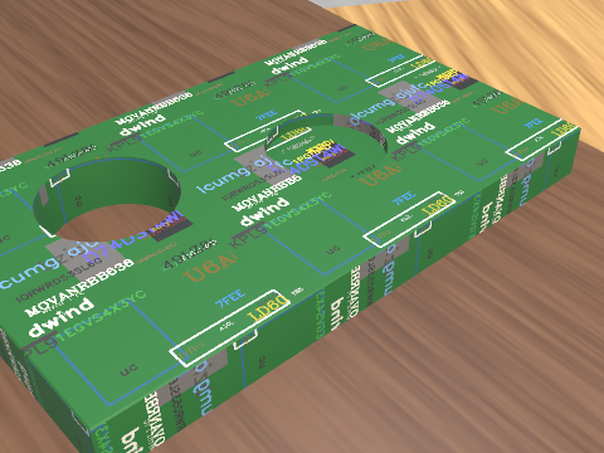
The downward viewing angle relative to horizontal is 38 degrees.
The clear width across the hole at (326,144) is 2 inches.
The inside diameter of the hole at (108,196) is 2 inches.
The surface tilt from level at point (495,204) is 90 degrees.
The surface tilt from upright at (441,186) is 90 degrees.
